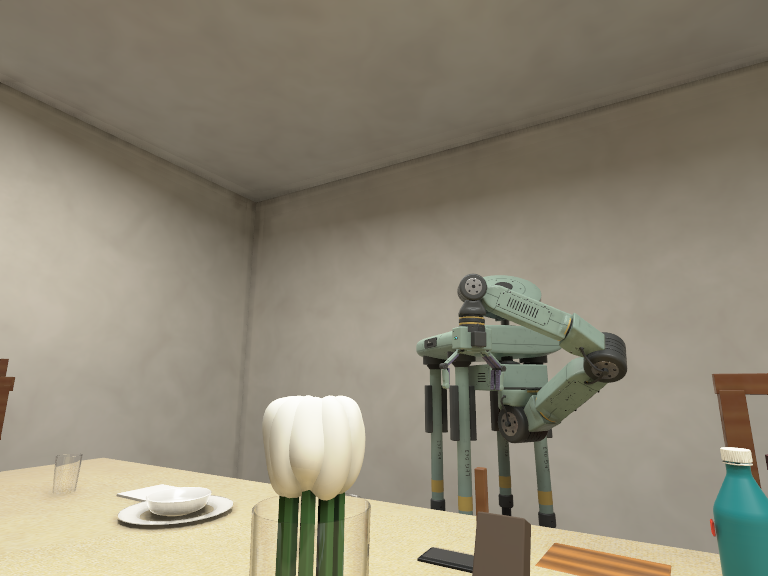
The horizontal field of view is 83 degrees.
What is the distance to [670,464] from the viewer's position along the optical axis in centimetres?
240.2

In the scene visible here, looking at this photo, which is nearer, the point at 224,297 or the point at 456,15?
the point at 456,15

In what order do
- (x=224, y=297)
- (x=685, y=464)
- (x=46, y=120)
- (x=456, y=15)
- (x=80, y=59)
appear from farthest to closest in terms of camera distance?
(x=224, y=297) → (x=46, y=120) → (x=80, y=59) → (x=685, y=464) → (x=456, y=15)

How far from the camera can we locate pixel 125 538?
89.9 cm

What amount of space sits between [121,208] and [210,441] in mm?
2046

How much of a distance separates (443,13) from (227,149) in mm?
2049

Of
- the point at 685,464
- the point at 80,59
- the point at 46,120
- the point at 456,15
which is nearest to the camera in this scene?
the point at 456,15

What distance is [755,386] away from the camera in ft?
3.427

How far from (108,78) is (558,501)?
378.6 cm

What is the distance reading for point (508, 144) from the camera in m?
3.240

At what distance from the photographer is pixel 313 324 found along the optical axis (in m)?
3.850

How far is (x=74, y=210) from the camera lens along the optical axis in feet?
9.913

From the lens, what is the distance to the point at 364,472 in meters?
3.329

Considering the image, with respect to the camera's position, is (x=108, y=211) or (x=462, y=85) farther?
(x=108, y=211)

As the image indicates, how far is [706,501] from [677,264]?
1.292 metres

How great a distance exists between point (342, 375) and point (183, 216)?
6.367ft

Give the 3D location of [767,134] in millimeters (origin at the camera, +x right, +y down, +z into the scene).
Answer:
(2167, -867, 2461)

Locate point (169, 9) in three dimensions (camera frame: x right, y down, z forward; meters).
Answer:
(-1.081, -1.403, 2.194)

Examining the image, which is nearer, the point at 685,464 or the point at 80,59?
the point at 685,464

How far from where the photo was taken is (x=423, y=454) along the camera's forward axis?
312.1 cm

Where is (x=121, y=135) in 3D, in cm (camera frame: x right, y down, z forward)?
(-199.8, -116.1, 331.5)

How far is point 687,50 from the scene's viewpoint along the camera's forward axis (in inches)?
96.55

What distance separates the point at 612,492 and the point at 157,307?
11.242 feet
